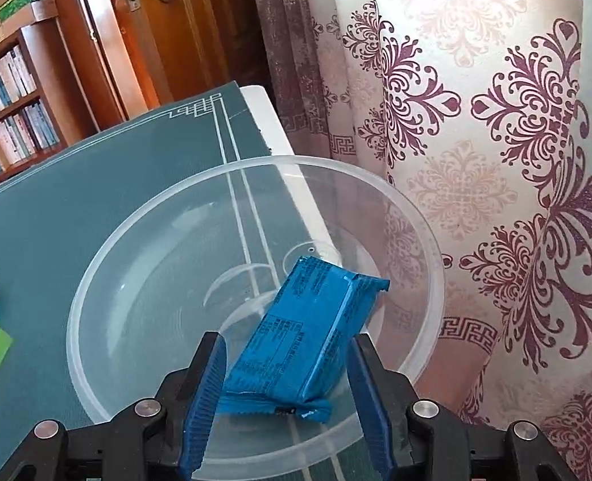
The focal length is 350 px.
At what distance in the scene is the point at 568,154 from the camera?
0.089 m

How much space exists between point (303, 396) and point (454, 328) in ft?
1.016

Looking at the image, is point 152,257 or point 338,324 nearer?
point 338,324

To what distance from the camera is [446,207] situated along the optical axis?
0.927 feet

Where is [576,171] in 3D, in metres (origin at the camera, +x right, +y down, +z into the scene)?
(0.088, -0.022, 0.082)

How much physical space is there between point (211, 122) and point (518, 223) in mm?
375

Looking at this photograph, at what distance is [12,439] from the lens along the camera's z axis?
0.154 metres

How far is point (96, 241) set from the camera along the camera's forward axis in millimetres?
295

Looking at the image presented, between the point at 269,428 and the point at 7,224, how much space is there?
46.6 cm

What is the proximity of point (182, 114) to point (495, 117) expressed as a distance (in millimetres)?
421

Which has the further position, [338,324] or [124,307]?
[124,307]

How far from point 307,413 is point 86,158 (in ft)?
1.609

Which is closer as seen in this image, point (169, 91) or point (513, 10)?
point (513, 10)

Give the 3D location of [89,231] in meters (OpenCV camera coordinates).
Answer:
(-0.209, -0.011, 0.312)

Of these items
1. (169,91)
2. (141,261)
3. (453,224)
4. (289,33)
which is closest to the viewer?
(141,261)

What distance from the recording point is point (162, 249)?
25.7 centimetres

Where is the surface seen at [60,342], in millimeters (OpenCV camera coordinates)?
(-178, 77, 214)

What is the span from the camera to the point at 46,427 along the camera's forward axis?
0.190 feet

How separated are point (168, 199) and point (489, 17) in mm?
272

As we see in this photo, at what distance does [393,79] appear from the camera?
240mm

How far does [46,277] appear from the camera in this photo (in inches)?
10.72

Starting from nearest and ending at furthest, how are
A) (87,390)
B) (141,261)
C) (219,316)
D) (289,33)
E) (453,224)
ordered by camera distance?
1. (87,390)
2. (219,316)
3. (141,261)
4. (453,224)
5. (289,33)

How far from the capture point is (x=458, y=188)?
0.266m
